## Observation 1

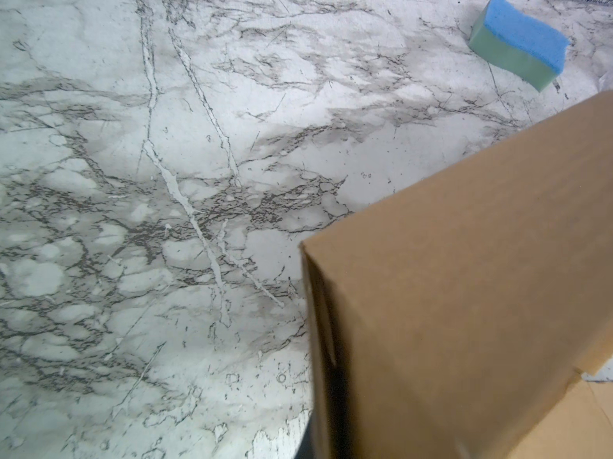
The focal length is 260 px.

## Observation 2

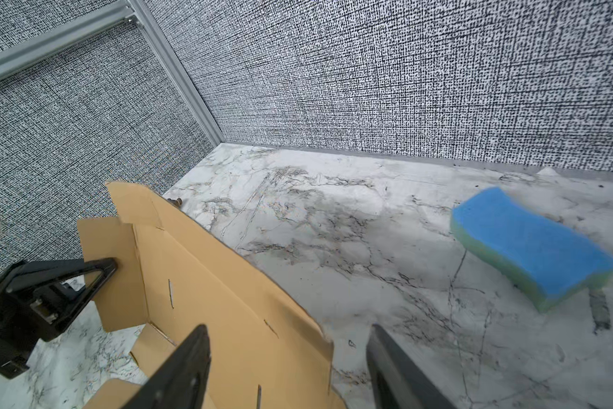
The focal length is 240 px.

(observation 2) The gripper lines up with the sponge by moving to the right.
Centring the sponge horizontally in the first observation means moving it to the left.
